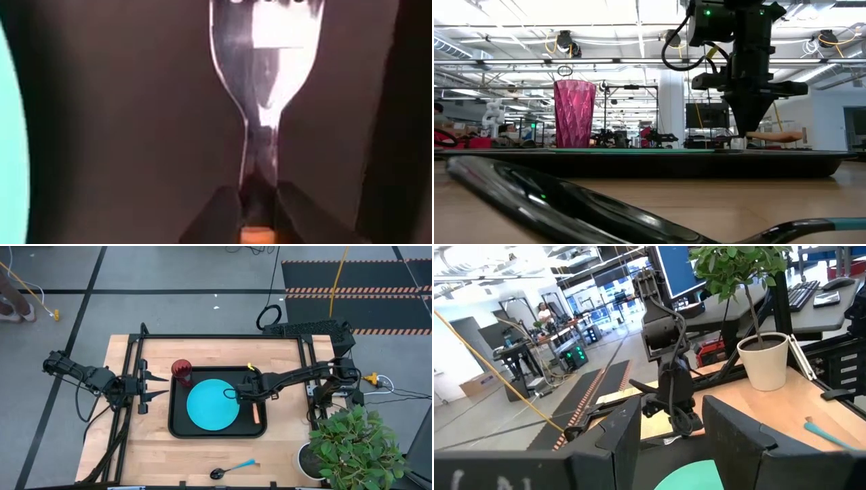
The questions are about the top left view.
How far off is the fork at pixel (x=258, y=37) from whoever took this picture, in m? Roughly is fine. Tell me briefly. In this image, the depth of the fork at pixel (x=258, y=37) is roughly 0.10 m.
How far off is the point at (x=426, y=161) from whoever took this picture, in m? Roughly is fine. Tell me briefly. In this image, the depth of the point at (x=426, y=161) is roughly 0.15 m.
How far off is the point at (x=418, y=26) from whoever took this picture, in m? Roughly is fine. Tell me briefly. In this image, the depth of the point at (x=418, y=26) is roughly 0.14 m.
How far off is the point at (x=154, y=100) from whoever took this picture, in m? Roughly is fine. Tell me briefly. In this image, the depth of the point at (x=154, y=100) is roughly 0.15 m.
